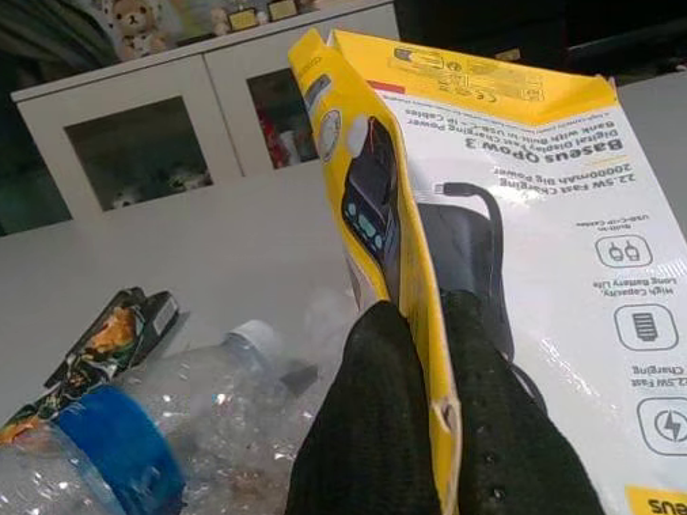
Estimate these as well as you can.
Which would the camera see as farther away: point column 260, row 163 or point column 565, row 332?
point column 260, row 163
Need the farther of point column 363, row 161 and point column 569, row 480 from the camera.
point column 363, row 161
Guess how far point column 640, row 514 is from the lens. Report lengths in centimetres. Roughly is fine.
9 cm
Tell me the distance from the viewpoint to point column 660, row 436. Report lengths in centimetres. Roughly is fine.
10 cm
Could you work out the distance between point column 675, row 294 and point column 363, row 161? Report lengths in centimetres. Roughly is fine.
8 cm
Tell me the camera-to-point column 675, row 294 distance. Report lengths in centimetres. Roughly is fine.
13 cm
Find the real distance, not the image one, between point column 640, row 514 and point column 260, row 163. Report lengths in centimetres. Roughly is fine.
109 cm
